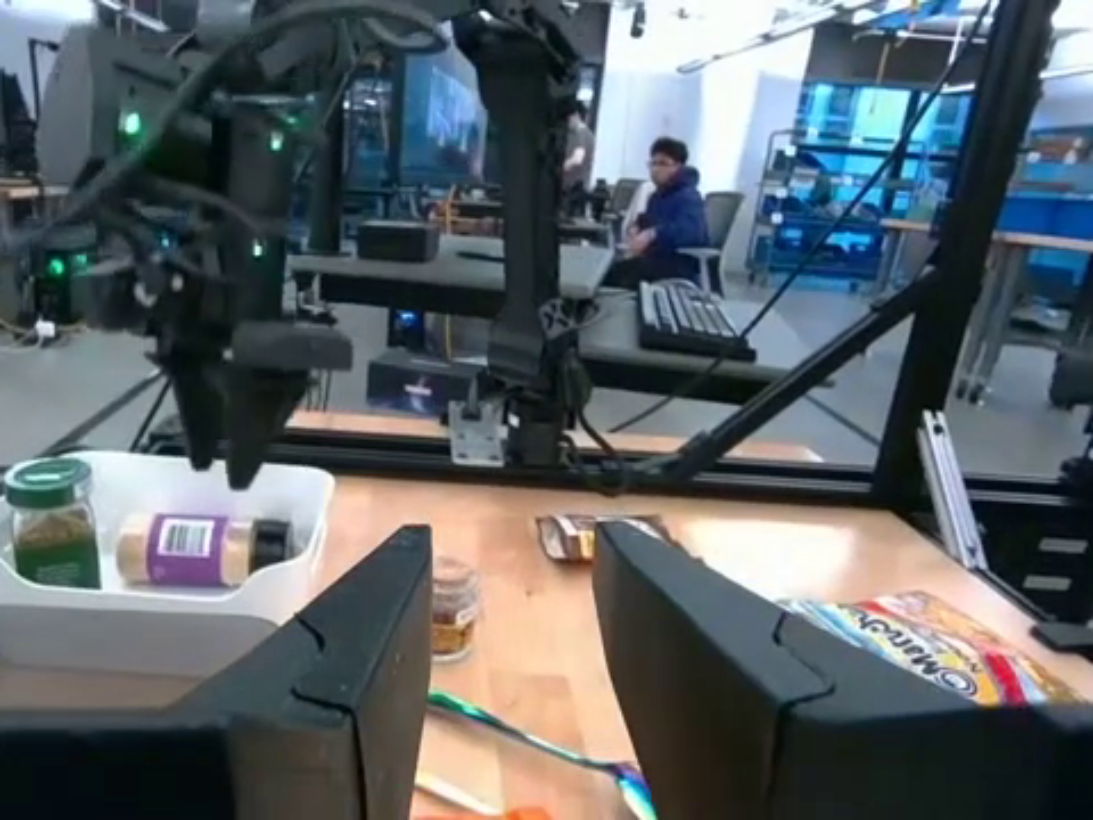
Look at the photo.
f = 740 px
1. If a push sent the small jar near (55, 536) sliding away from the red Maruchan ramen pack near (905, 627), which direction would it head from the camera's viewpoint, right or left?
Left
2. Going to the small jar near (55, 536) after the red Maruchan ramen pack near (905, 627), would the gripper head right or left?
Left
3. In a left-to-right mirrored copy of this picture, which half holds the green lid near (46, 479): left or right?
Right
